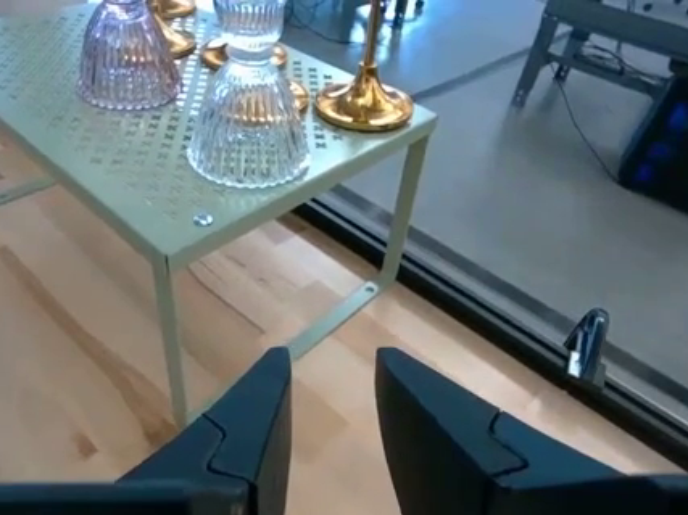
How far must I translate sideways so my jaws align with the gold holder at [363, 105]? Close to 33 millimeters right.
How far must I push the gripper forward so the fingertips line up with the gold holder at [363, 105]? About 256 millimeters, forward only.
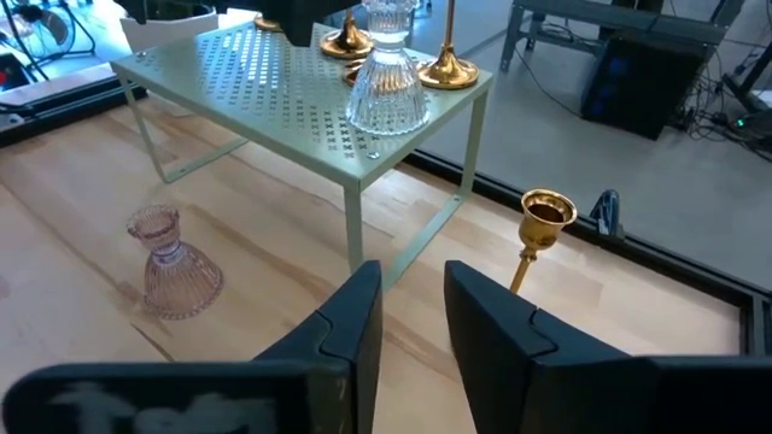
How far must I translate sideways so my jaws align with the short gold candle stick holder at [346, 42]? Close to 52 millimeters left.
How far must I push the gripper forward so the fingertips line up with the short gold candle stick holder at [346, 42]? About 366 millimeters, forward only.
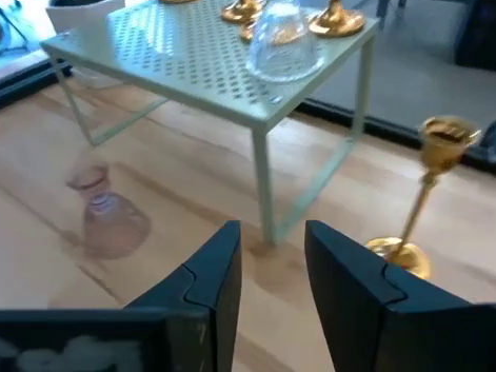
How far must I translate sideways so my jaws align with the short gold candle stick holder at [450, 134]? Close to 120 millimeters right.
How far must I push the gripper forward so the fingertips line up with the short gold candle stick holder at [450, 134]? About 121 millimeters, forward only.
